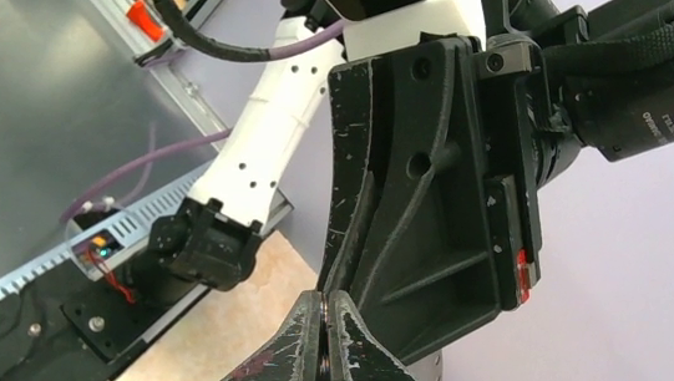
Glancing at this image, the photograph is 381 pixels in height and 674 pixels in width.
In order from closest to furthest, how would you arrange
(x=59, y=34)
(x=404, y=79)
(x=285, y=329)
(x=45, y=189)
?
(x=285, y=329)
(x=404, y=79)
(x=45, y=189)
(x=59, y=34)

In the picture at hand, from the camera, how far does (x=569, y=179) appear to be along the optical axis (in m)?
0.681

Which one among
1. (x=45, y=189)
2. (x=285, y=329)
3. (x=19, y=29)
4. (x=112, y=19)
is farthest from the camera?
(x=112, y=19)

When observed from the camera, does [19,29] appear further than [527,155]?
Yes

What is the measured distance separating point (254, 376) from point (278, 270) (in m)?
0.658

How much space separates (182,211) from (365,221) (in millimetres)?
341

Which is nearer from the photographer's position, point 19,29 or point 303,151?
point 19,29

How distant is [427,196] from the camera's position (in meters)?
0.188

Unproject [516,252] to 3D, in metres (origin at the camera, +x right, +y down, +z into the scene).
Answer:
(0.064, 0.022, 0.191)

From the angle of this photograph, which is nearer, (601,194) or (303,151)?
(601,194)

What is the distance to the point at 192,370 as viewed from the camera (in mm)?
550

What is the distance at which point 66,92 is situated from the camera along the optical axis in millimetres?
644

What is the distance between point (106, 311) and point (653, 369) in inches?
27.96

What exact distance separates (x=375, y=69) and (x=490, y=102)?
0.042m

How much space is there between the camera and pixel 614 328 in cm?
72.5

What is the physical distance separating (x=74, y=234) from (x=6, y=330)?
12.7 cm

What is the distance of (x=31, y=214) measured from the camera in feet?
1.705

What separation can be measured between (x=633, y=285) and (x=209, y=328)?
1.790 feet

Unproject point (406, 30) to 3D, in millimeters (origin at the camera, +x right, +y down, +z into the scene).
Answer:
(26, -59, 204)

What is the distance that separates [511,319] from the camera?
775 millimetres

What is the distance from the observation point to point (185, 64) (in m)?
0.815

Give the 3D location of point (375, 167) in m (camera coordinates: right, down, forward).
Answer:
(0.014, -0.008, 0.191)

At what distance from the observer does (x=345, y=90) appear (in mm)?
202
